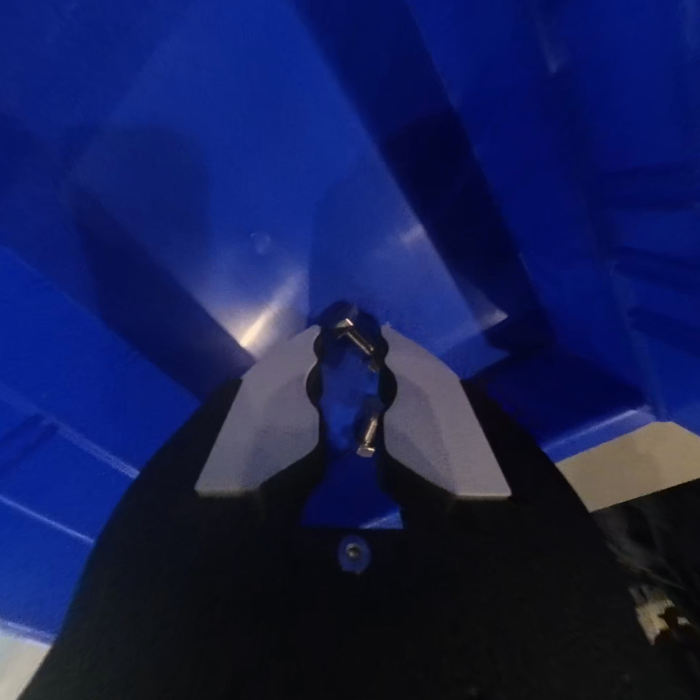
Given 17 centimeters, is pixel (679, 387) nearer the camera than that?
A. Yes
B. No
A
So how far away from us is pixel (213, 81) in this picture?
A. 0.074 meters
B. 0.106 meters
B
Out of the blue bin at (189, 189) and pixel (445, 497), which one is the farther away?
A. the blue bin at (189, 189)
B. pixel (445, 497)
A
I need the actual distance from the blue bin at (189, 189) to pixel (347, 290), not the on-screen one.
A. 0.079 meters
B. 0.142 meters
A
